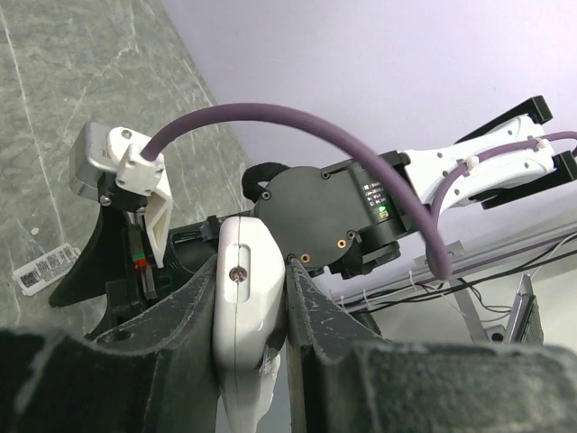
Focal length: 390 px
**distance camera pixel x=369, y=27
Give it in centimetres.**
Pixel x=369, y=27 sits 71.2 centimetres from the camera.

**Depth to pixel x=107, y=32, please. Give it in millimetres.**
Pixel x=107, y=32 appears at a camera distance of 550 millimetres.

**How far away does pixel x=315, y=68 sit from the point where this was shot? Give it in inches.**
The camera sees pixel x=315, y=68 at a depth of 29.7 inches.

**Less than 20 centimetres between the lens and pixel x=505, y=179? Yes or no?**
No

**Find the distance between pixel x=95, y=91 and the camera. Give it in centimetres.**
The camera is separated from pixel x=95, y=91 by 47.4 centimetres.

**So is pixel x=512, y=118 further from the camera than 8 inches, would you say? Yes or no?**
Yes

